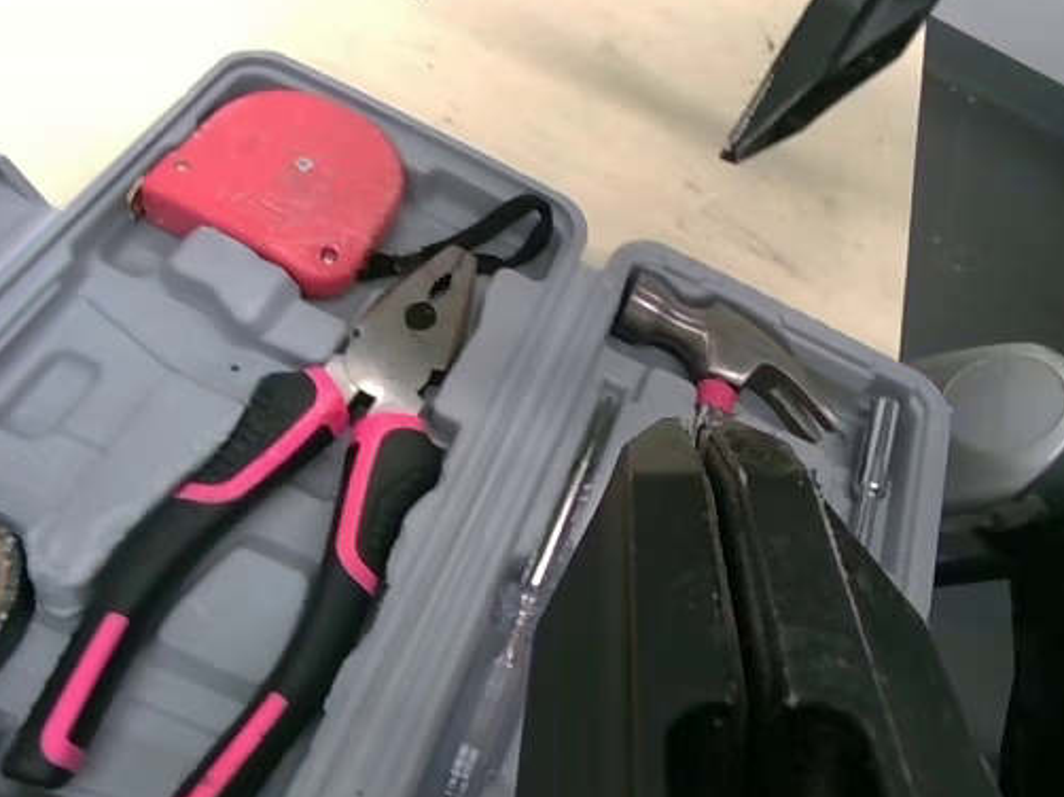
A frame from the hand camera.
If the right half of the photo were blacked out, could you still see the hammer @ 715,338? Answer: No.
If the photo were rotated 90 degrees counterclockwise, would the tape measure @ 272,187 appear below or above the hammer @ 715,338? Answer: Below.
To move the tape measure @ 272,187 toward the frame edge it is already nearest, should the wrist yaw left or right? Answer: Right.
